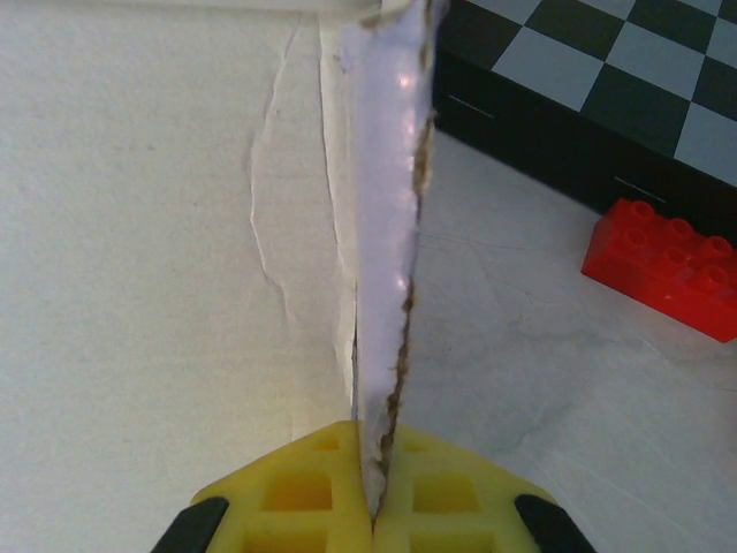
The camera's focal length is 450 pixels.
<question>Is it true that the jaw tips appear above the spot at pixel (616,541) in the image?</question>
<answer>Yes.</answer>
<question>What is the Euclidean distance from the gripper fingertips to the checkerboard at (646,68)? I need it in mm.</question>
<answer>Approximately 210 millimetres.</answer>
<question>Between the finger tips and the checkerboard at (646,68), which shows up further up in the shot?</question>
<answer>The checkerboard at (646,68).</answer>
